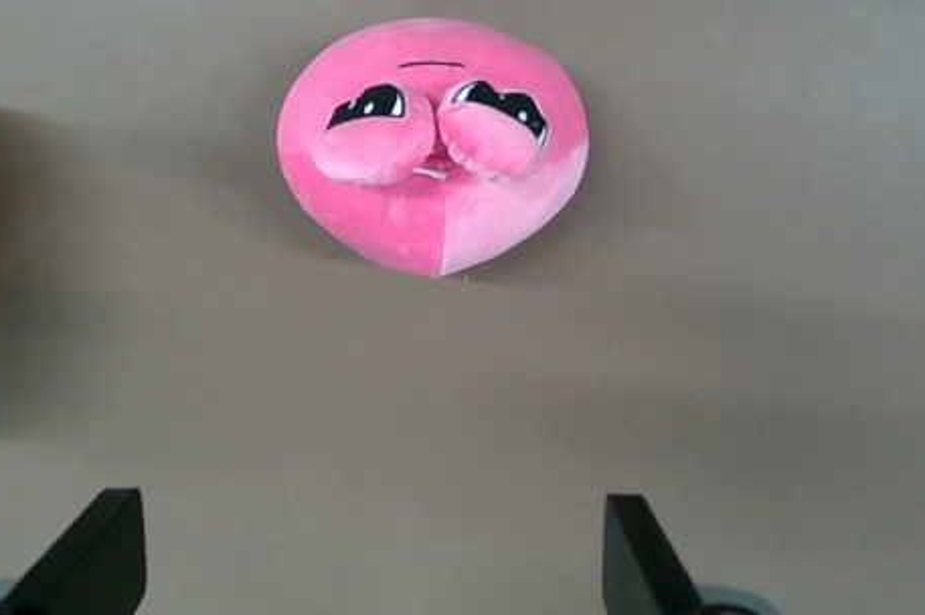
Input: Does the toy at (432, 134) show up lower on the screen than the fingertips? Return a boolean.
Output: False
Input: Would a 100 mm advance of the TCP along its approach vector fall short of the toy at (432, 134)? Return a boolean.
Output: True
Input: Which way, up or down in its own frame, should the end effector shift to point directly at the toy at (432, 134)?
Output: Up
